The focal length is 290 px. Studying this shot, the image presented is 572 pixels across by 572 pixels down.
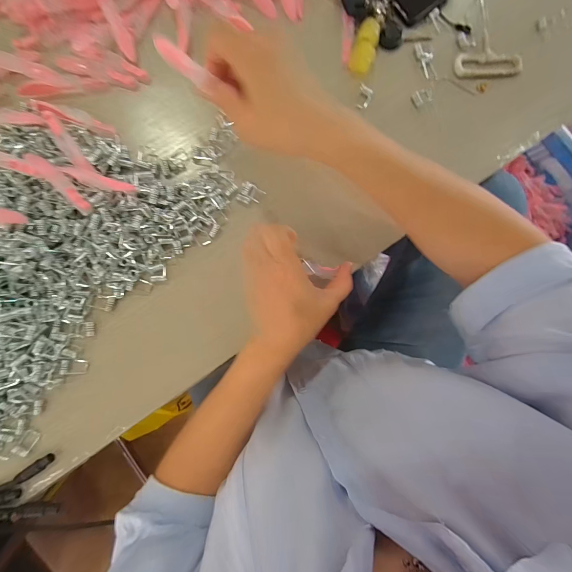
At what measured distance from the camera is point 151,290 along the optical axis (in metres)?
0.294

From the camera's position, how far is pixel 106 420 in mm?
286

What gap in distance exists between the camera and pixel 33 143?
10.79 inches

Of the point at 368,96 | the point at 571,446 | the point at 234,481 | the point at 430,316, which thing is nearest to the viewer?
the point at 571,446

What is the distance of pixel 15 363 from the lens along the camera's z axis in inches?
10.38

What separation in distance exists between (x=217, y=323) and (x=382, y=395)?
171 millimetres

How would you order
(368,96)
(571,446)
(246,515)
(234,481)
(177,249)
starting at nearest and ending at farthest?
(571,446), (246,515), (234,481), (177,249), (368,96)

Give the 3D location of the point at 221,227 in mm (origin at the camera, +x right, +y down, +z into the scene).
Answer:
(-67, -60, 303)

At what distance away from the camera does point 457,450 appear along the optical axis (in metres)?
0.198

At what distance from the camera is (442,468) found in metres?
0.197

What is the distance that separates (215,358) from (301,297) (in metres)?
0.118

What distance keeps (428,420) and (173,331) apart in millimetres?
242

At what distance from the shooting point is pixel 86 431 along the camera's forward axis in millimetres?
286

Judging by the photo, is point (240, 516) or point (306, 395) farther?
point (306, 395)

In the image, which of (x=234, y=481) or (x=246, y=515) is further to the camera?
(x=234, y=481)

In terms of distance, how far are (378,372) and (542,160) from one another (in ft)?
2.995

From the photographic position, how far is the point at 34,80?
10.99 inches

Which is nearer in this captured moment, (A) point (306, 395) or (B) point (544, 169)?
(A) point (306, 395)

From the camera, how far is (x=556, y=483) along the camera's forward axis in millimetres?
162

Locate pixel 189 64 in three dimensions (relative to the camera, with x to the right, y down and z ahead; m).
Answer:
(-0.077, -0.176, 0.233)

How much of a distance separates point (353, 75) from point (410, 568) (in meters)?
0.420

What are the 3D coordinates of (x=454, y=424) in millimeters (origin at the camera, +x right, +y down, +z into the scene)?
(119, 98, 208)

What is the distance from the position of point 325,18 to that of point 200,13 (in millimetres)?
134
